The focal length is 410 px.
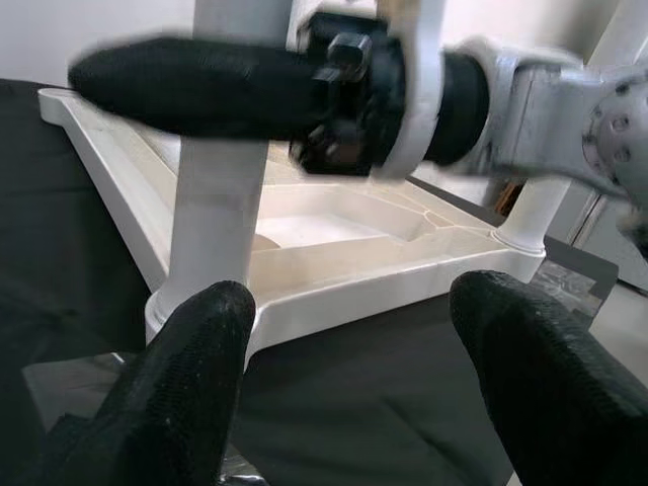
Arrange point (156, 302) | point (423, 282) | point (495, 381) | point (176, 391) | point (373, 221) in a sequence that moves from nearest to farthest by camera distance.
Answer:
1. point (176, 391)
2. point (495, 381)
3. point (156, 302)
4. point (423, 282)
5. point (373, 221)

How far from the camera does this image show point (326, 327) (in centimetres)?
27.7

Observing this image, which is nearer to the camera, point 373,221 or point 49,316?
point 49,316

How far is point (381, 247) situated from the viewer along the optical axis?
352 mm

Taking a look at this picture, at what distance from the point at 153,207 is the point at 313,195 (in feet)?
0.597

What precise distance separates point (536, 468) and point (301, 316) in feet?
0.628

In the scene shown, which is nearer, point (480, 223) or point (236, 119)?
point (236, 119)

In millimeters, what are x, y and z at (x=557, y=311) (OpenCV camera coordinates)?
(41, 12, 74)

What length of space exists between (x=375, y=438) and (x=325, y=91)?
169 millimetres

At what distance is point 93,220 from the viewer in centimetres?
34.4

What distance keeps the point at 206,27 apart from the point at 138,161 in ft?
0.829

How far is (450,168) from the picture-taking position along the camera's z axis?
17.2cm

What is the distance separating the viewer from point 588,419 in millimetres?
60

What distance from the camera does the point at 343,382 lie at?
0.790 ft

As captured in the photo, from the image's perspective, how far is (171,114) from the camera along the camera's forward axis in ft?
0.409

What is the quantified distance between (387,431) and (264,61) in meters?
0.185

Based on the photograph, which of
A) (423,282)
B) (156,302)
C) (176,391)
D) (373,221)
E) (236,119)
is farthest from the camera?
(373,221)

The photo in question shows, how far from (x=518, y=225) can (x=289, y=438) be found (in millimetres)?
320

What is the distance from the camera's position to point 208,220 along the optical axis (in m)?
0.180

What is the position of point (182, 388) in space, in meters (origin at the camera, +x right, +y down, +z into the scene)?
(-0.022, 0.022, 0.063)

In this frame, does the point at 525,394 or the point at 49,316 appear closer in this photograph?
the point at 525,394

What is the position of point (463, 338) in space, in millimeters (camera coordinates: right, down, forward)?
(32, 23, 99)

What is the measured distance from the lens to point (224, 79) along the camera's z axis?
0.404ft
